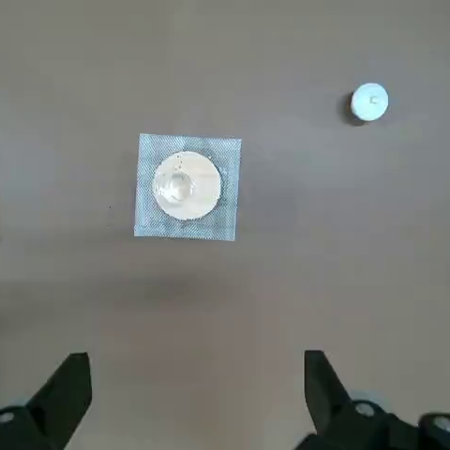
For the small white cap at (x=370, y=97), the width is 5.2 centimetres.
